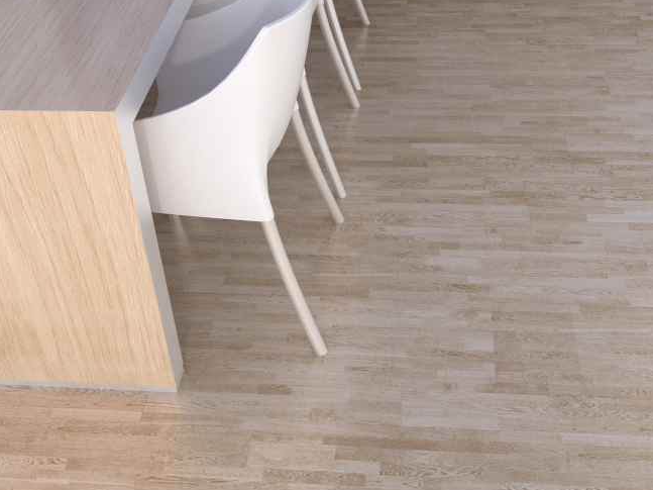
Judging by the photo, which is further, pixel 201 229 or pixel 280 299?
pixel 201 229

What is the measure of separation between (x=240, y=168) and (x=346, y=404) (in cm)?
56

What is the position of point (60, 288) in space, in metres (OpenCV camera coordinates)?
(-0.54, 0.09, 1.80)

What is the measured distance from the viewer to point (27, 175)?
1620 millimetres

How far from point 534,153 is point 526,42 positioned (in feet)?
2.27

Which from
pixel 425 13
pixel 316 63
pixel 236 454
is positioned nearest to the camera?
pixel 236 454

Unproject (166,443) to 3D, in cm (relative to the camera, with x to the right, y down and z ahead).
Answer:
(-33, 41, 187)

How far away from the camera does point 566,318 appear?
82.3 inches

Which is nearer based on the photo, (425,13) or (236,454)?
(236,454)

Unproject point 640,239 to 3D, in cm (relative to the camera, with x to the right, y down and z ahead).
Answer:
(80, -1, 229)

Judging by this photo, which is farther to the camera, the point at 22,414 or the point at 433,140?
the point at 433,140

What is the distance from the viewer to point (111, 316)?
184cm

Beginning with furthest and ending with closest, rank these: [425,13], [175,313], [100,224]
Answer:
[425,13] → [175,313] → [100,224]

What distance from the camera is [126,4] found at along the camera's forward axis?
184 cm

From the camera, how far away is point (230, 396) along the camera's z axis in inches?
77.1

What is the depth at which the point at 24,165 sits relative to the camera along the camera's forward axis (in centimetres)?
161

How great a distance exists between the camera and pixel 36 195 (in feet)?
5.41

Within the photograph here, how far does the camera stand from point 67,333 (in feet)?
6.18

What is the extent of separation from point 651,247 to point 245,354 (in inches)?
41.6

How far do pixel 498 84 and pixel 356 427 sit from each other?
1473mm

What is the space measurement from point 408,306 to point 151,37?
876 mm

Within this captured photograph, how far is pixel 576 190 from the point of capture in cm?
247

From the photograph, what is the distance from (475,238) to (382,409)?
2.02 feet
